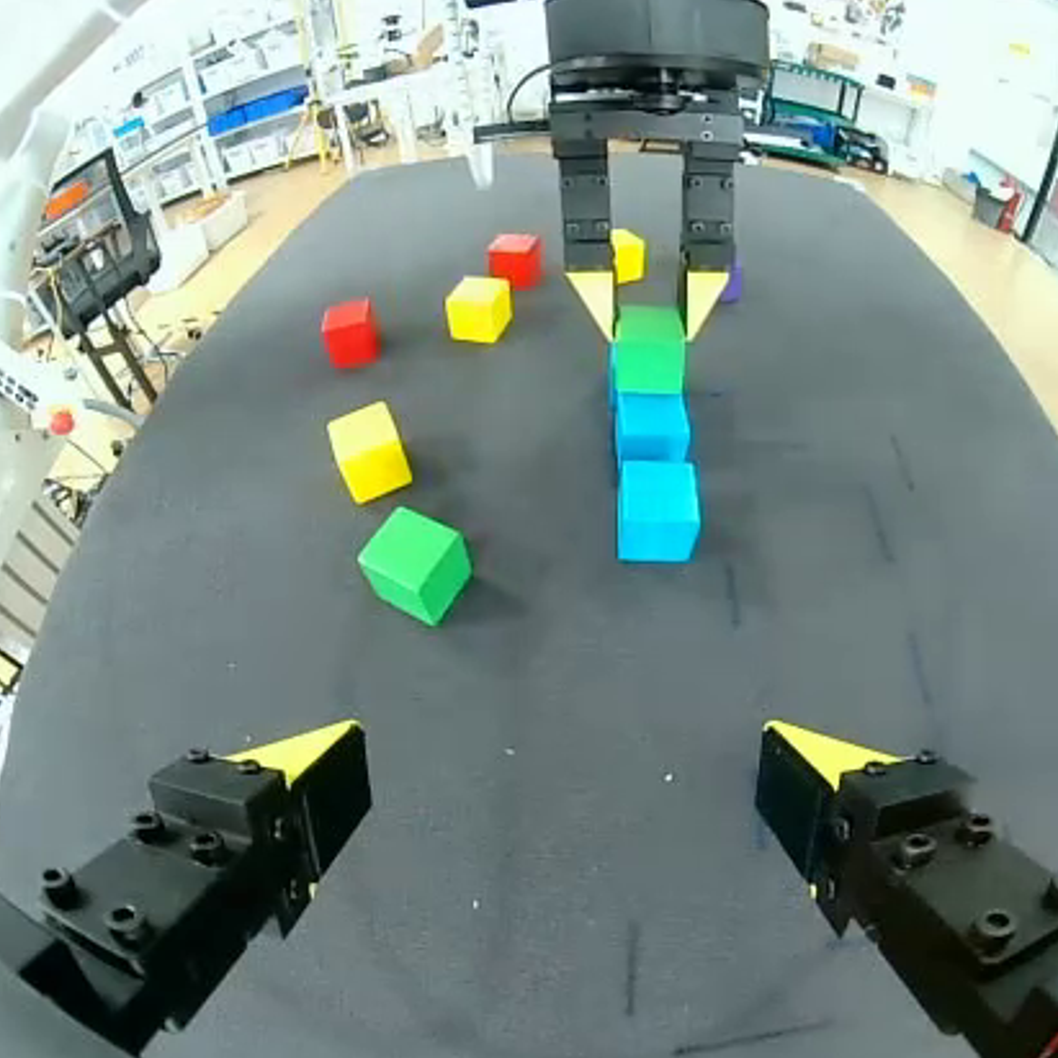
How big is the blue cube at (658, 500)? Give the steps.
Physical size ~ 4.1 cm
Endpoints: (658, 462), (658, 562)
Size in pixels = 562 - 462 = 100 px
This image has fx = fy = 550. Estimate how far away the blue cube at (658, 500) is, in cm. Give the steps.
Distance from the camera = focal length * physical size / size in pixels = 550 * 4.1 / 100 = 22.6 cm
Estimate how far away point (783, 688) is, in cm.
19.6
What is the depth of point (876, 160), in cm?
290.3
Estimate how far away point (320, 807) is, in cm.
8.0
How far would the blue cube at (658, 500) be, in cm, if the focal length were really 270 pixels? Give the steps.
Distance from the camera = focal length * physical size / size in pixels = 270 * 4.1 / 100 = 11.1 cm
